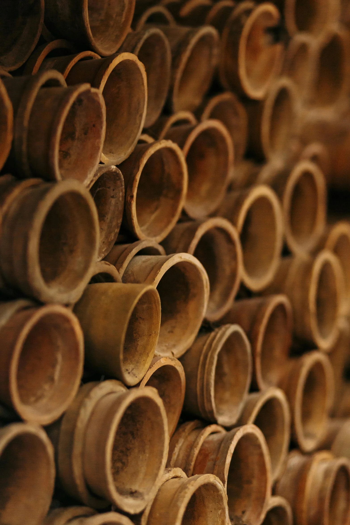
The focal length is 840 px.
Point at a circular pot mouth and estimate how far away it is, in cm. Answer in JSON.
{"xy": [64, 242], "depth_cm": 69.1}
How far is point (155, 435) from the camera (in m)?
0.723
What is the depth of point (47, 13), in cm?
74.9
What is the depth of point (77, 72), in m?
0.750
